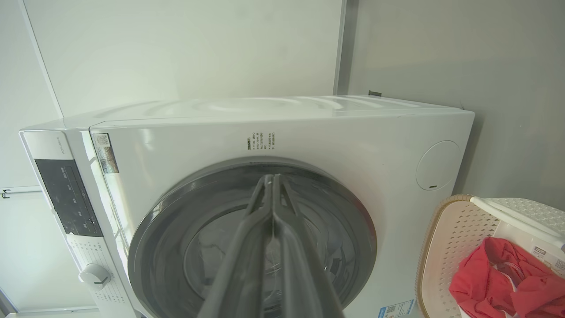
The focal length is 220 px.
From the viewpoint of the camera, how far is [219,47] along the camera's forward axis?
2.740 ft

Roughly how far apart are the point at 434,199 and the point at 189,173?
52.0 cm

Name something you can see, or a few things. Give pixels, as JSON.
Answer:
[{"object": "small label", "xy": [545, 255]}]

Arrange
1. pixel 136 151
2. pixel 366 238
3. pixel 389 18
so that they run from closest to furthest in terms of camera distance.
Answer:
pixel 136 151
pixel 366 238
pixel 389 18

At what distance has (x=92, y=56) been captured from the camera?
30.54 inches

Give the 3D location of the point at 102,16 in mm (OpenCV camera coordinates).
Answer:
(-638, -565, 731)

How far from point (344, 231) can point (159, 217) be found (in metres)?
0.35

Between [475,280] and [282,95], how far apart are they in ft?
2.81

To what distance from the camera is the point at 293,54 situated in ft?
2.90

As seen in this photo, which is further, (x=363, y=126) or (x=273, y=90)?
(x=273, y=90)

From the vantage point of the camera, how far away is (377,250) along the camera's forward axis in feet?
1.69

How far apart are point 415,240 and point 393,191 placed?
0.543 feet

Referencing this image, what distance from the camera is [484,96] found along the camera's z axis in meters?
0.43

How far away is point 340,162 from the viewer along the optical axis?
1.369ft

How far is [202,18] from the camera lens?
0.79 metres

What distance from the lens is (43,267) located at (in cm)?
99.7

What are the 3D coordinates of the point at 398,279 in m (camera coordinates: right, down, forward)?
(0.308, 0.276, 0.569)

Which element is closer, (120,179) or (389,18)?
(120,179)
